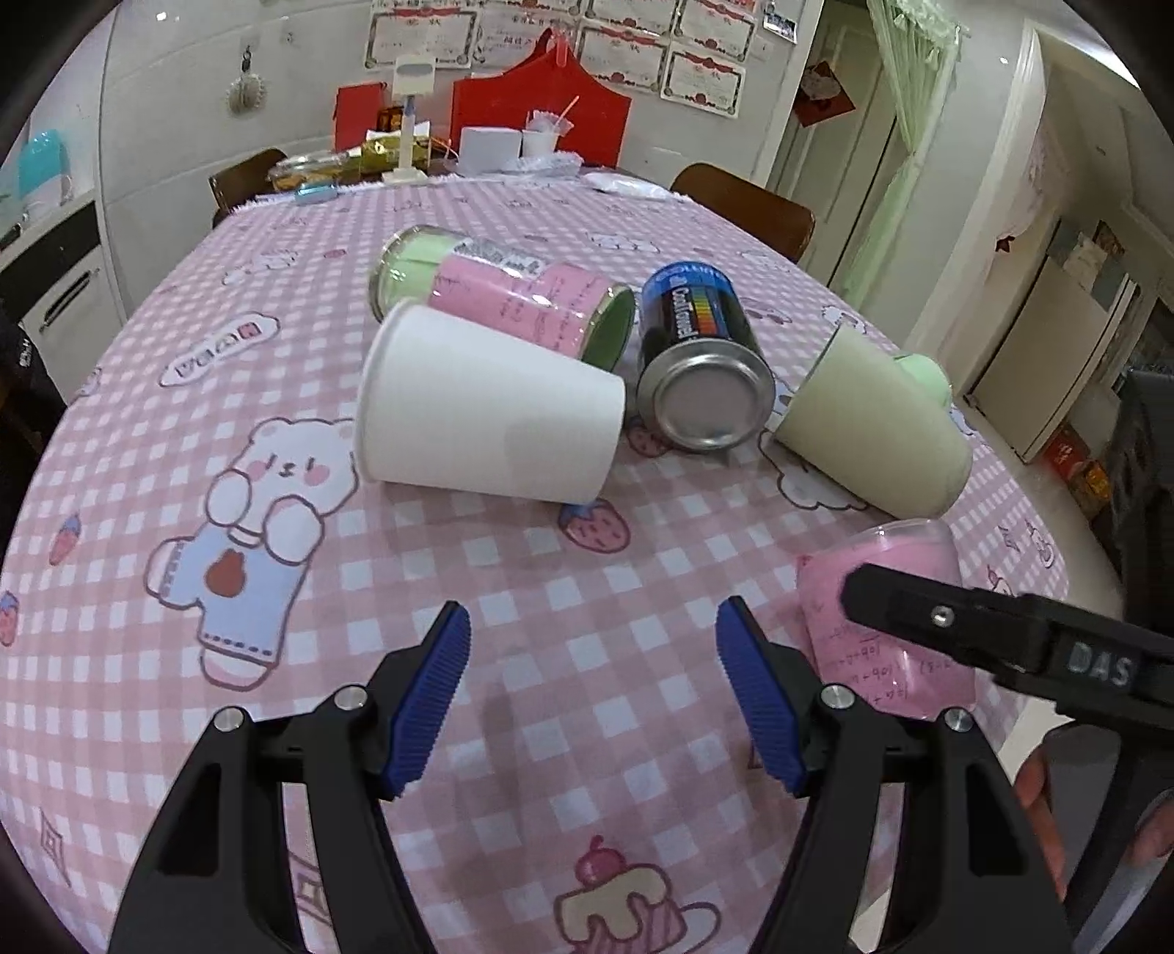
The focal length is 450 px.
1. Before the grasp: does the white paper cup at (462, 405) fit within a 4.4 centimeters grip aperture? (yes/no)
No
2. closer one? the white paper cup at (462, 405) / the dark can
The white paper cup
